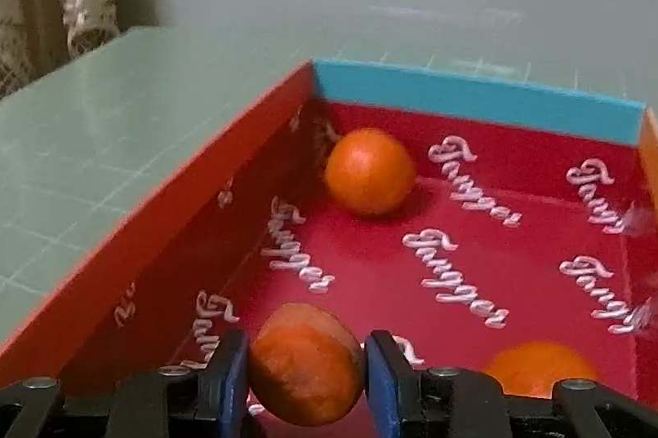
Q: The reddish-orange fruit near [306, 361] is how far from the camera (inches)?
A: 5.1 in, roughly.
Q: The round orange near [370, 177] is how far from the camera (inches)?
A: 10.0 in, roughly.
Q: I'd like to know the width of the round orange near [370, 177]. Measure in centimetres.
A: I'd estimate 3.7 cm.
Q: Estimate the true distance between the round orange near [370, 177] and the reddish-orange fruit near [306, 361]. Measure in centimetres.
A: It's about 13.5 cm.
